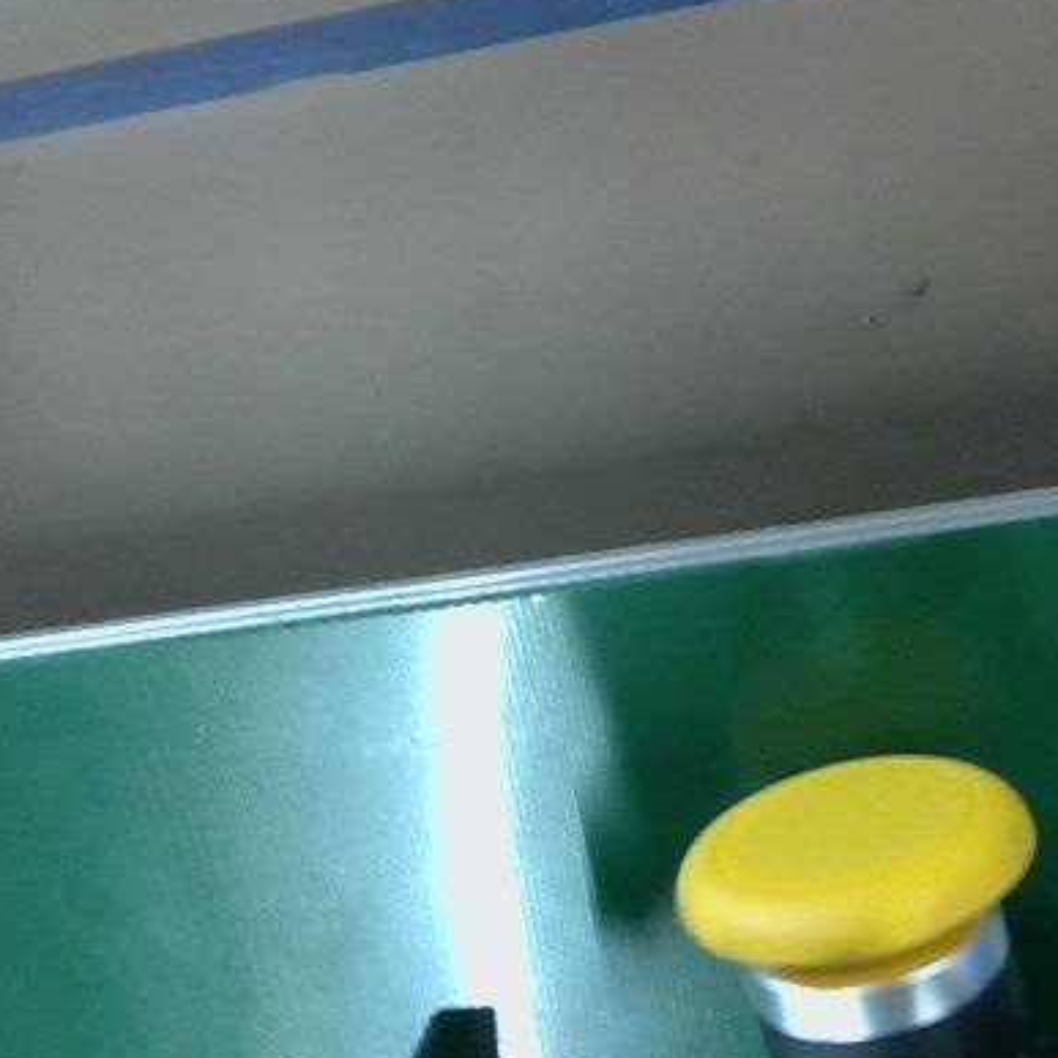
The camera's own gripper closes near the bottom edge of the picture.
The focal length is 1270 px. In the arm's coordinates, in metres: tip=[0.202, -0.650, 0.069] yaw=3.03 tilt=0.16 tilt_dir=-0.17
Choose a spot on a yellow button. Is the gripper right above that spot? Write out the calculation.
Yellow button: pixel (854, 867)
Where the gripper would land: (815, 1050)
Error right in the image ≈ 0.007 m
Error up in the image ≈ 0.030 m
Image right, in the arm's axes = (cos(yaw), sin(yaw)) = (cos(3.03), sin(3.03)) = (-0.994, 0.111)
Image up, in the arm's axes = (-sin(yaw), cos(yaw)) = (-0.111, -0.994)
Move = error right * image right + error up * image up = 0.007 * (-0.994, 0.111) + 0.030 * (-0.111, -0.994) = (-0.010, -0.029) m
Goal = tip + move = (0.202, -0.650) + (-0.010, -0.029) = (0.192, -0.679) m
Distance to move = sqrt((-0.010)^2 + (-0.029)^2) = 0.031 m
Lined up (within 0.02 m)? 0.031 >= 0.02, so no
